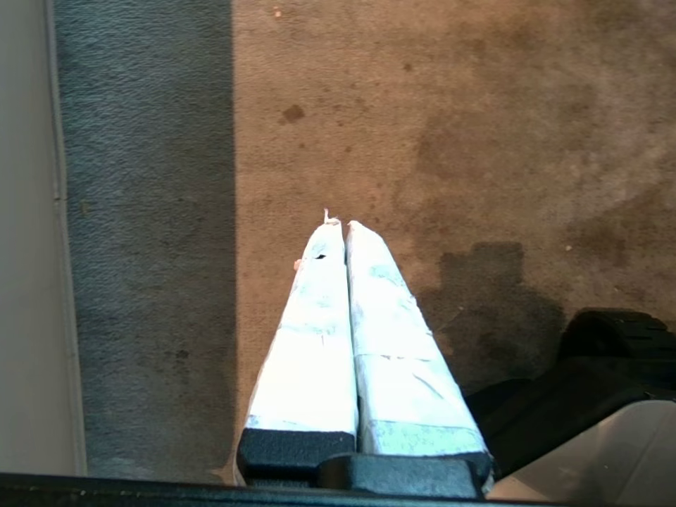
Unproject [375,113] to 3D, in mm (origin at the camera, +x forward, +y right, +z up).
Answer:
(540, 43, 162)

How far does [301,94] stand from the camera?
532 mm

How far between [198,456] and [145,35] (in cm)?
53.9

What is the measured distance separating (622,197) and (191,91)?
0.526 metres

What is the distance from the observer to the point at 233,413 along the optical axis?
59.6 centimetres

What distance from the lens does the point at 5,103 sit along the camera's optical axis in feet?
0.969

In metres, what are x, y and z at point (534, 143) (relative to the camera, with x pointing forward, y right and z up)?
(0.553, 0.227, 0.128)

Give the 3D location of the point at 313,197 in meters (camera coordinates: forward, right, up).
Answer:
(0.553, -0.031, 0.067)

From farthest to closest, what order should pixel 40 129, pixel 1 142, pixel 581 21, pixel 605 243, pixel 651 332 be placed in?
pixel 605 243 > pixel 581 21 > pixel 651 332 > pixel 40 129 > pixel 1 142

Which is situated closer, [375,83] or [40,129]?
[40,129]

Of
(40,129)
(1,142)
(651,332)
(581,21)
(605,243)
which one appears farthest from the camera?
(605,243)

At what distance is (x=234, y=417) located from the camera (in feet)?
1.957

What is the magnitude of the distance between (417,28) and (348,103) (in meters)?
0.112

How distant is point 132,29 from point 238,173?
204mm

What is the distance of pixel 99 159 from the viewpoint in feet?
1.745

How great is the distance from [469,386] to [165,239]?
43.0 centimetres

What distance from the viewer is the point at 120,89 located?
52.0 cm

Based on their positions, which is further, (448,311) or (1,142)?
(448,311)

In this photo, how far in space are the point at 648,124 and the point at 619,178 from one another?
2.61 inches

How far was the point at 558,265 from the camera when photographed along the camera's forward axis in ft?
1.902

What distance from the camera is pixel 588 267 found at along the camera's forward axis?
22.92 inches

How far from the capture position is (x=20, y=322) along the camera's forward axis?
31.7cm
